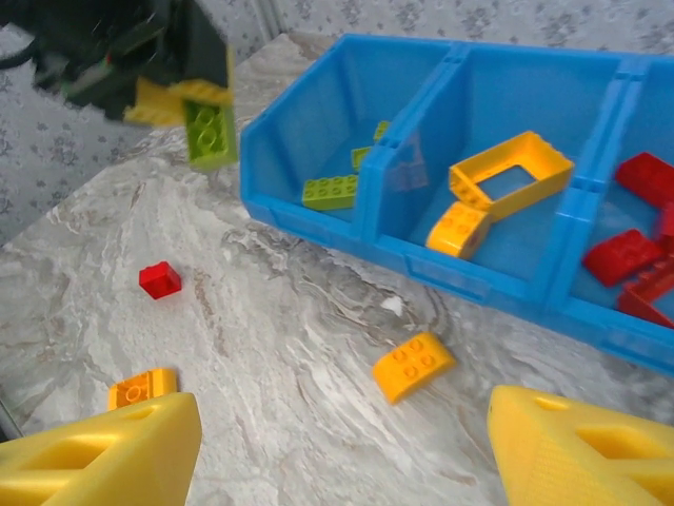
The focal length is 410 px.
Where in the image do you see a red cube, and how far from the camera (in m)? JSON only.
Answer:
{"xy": [161, 279], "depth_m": 0.429}

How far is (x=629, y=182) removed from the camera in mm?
389

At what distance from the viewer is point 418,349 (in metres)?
0.326

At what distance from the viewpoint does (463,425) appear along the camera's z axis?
30.5 centimetres

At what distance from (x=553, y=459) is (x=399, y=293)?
0.321 metres

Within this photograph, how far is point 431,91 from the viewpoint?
0.380 metres

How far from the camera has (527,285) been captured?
0.300m

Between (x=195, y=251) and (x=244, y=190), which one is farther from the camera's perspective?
(x=195, y=251)

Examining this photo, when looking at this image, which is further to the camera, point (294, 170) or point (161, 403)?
point (294, 170)

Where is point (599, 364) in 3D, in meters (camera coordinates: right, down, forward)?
(0.199, 0.084, 0.311)

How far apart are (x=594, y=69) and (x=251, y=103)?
481 mm

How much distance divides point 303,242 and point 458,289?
0.182 metres

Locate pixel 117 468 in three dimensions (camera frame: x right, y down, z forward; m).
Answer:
(-0.034, 0.033, 0.062)

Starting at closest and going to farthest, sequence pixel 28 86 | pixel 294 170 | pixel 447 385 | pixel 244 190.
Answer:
pixel 447 385 → pixel 244 190 → pixel 294 170 → pixel 28 86

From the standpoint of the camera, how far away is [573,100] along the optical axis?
39.5 centimetres

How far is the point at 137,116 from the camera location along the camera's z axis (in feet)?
0.865

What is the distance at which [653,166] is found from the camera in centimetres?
38.0

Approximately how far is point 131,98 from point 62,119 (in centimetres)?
48.7
